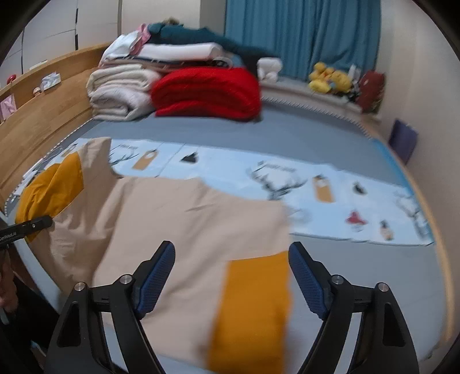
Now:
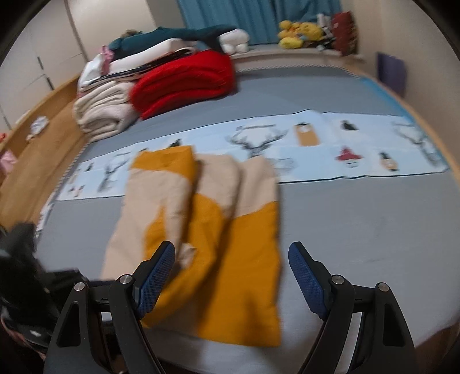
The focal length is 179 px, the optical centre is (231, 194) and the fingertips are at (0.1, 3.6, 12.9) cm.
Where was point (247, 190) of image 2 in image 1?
[264, 234]
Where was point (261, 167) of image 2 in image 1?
[279, 213]
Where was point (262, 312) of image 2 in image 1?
[268, 344]
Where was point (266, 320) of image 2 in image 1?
[272, 352]
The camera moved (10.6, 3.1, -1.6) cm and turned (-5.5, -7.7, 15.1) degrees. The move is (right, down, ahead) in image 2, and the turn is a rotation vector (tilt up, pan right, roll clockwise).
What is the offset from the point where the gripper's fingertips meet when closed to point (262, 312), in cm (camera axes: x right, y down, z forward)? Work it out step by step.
In image 1: (268, 344)
Lens distortion: too large to triangulate
Estimated depth ≈ 22.4 cm
Right of the camera ≈ 4.6 cm
Down from the camera ≈ 17.6 cm
From the fingertips = (right, down, depth) − fingertips = (4.6, 17.6, 22.4) − (0.1, 3.6, 12.9) = (4.5, 14.0, 9.5) cm
Between the fingers? no
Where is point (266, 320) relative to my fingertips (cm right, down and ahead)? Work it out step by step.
In image 1: (272, 352)
Lens distortion: too large to triangulate
Estimated depth ≈ 21.3 cm
Right of the camera ≈ 5.3 cm
Down from the camera ≈ 18.7 cm
From the fingertips = (right, down, depth) − fingertips = (5.3, 18.7, 21.3) − (0.1, 3.6, 12.9) = (5.2, 15.1, 8.4) cm
Between the fingers? no
